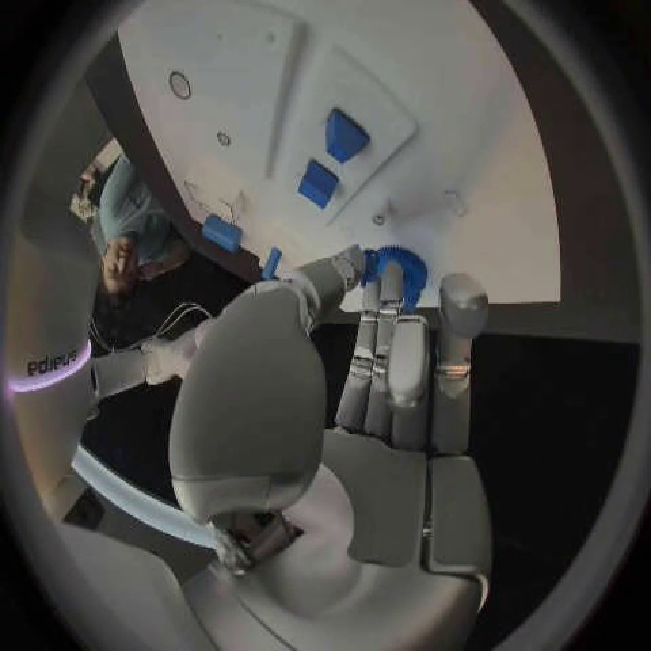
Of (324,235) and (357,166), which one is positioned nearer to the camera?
(357,166)

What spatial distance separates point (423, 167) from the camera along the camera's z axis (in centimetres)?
8.3

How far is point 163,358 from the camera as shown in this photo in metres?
0.412

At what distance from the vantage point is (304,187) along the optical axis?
10.5cm

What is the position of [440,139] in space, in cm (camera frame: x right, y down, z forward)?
(5.7, -7.6, 6.5)

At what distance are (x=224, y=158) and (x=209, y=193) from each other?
0.063 metres

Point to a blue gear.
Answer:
(402, 269)

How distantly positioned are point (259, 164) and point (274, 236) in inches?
4.62

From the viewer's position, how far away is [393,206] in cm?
11.8

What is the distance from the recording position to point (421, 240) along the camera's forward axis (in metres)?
0.133

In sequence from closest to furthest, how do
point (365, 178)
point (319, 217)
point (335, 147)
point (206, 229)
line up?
point (335, 147) < point (365, 178) < point (319, 217) < point (206, 229)

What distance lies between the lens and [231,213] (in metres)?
0.182

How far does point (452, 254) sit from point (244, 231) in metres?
0.276

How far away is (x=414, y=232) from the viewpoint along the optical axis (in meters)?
0.129

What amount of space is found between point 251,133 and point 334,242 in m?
0.118

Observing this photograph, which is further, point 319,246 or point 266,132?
point 319,246

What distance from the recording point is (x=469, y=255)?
11.8 centimetres

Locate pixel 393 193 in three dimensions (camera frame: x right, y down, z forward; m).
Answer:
(0.045, -0.072, 0.108)
